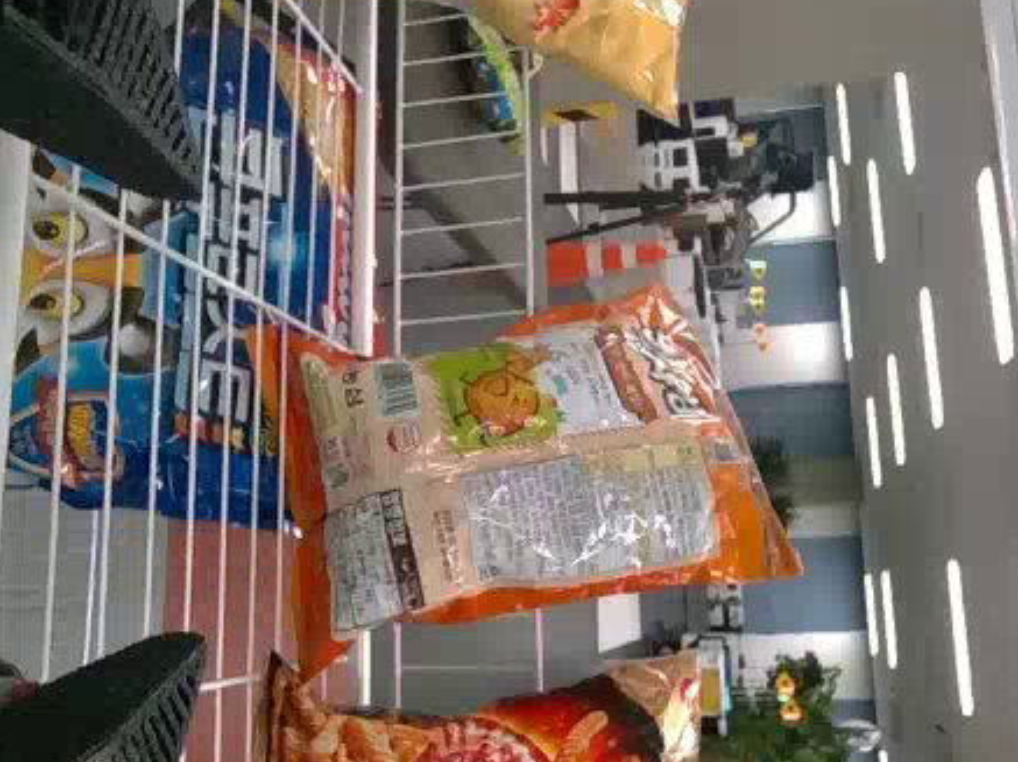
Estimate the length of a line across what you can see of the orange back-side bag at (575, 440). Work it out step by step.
Physical span ≈ 21.4 cm
Edge pixels: (289, 499), (730, 409)
Span in pixels = √((730 - 289)² + (499 - 409)²) = 450 px
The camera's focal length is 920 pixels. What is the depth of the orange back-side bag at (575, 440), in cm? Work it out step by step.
Distance = focal length · physical span / span in pixels = 920 · 21.4 / 450 = 43.8 cm
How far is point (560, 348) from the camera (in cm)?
43.2
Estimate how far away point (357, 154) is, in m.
0.531
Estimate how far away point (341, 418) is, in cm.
40.4
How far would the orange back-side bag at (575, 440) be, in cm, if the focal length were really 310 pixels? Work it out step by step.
Distance = focal length · physical span / span in pixels = 310 · 21.4 / 450 = 14.7 cm
